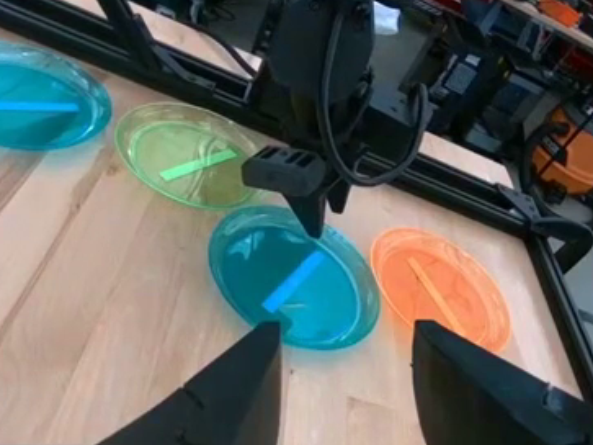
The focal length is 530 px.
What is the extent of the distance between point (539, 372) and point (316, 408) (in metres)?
0.254

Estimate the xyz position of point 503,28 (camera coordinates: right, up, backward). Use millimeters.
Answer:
(1208, 1125, -3149)

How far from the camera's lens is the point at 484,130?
291.7 centimetres

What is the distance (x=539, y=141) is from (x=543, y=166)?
13.2 centimetres

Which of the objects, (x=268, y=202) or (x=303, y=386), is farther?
(x=268, y=202)

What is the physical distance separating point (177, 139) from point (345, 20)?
262 millimetres

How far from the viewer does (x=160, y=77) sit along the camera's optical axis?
22.34 inches

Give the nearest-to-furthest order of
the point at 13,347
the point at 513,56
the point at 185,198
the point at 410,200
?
the point at 13,347, the point at 185,198, the point at 410,200, the point at 513,56

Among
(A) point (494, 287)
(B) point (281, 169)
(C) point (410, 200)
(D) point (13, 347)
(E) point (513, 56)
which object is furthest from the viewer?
(E) point (513, 56)

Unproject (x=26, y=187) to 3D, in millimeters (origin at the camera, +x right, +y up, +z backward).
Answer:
(-207, 27, -406)

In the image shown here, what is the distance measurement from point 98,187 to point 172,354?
16.4cm

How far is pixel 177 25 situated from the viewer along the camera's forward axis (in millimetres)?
693

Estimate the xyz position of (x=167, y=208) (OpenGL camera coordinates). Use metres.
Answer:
(-0.110, 0.011, -0.453)

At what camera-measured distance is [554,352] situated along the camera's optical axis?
53.0 cm

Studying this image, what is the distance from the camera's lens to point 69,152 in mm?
453

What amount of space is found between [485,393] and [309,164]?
1.027 ft

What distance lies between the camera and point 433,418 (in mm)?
91

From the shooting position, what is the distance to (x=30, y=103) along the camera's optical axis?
472 millimetres

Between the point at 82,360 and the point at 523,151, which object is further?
the point at 523,151

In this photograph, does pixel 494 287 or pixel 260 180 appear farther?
pixel 494 287

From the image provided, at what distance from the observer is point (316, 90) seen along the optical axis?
328mm

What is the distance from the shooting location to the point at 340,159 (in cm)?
37.9

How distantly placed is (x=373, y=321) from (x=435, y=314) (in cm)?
8.1
